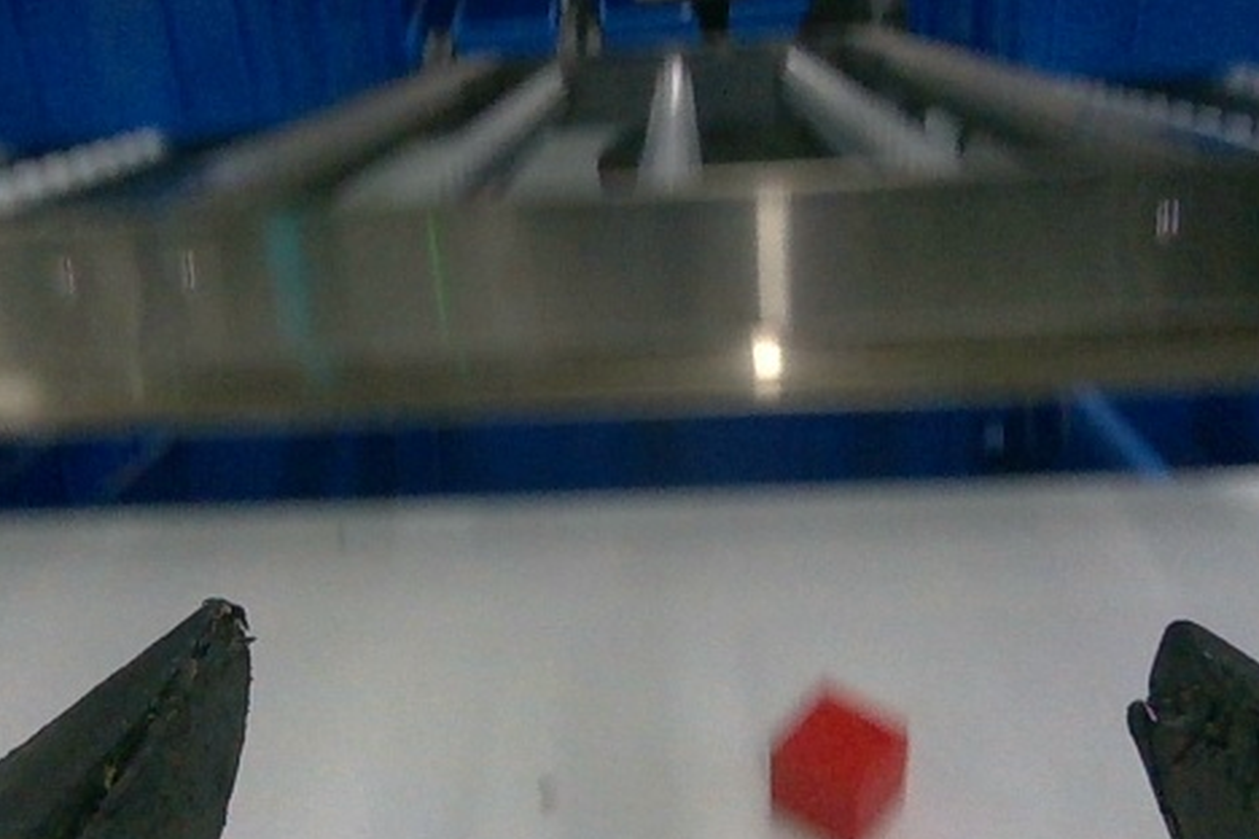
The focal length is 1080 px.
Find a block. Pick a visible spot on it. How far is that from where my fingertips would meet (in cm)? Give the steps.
Where the fingertips would meet: at (692, 646), depth: about 10.1 cm
Block: at (840, 767), depth: about 35.2 cm
Forward = object depth - fingertip depth = 35.2 - 10.1 = 25.1 cm
Right of the fingertips: about 7.1 cm
Down from the fingertips: about 9.7 cm
Total distance = sqrt(forward^2 + right^2 + down^2) = sqrt(25.1^2 + 7.1^2 + 9.7^2) = 27.8 cm
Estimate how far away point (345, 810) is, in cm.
39.1
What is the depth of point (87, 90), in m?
0.915
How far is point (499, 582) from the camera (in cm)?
49.2
